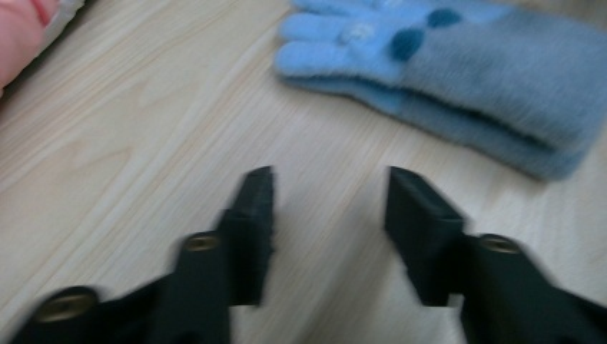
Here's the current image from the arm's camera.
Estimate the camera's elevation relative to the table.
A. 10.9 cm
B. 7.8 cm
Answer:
A
